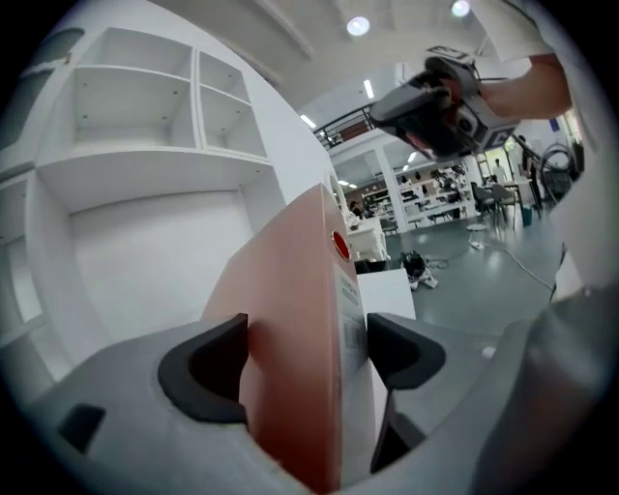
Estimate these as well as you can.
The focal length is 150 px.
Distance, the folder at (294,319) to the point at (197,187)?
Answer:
61.7 cm
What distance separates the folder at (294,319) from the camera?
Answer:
8.7 cm
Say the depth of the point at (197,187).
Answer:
45.4 cm
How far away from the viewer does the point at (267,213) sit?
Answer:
62.2 cm
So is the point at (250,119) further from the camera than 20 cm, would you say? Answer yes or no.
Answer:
yes
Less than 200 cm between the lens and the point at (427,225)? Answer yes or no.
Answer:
no
